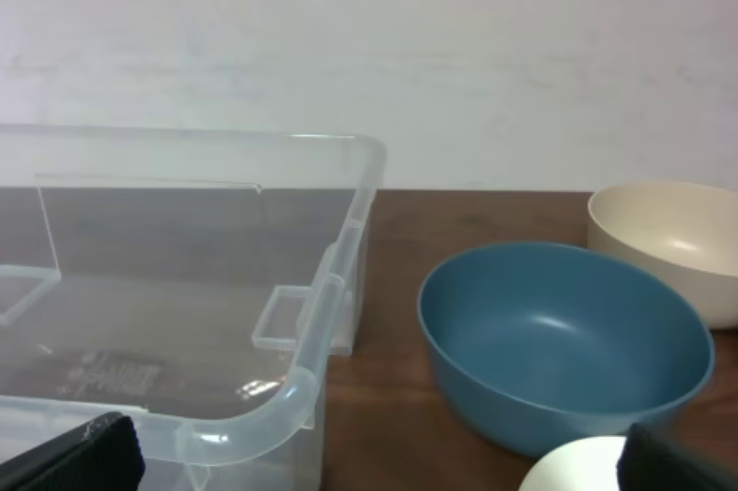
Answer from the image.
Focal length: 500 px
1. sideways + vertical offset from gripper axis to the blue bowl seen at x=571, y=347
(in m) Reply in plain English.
Move the gripper 0.143 metres right and 0.127 metres down.
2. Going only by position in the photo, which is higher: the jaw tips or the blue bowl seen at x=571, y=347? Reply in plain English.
In the photo, the blue bowl seen at x=571, y=347 appears higher than the jaw tips.
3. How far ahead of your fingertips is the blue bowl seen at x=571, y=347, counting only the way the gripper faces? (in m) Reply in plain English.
Approx. 0.240 metres.
